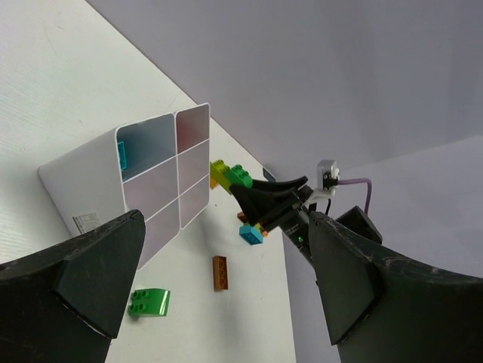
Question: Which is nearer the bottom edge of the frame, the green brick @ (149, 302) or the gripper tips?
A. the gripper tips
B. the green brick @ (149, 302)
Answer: B

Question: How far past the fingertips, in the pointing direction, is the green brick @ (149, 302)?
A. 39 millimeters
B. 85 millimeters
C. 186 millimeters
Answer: A

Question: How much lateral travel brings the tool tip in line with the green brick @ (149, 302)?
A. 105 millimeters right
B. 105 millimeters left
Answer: B

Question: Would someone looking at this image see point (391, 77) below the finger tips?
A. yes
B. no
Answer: B

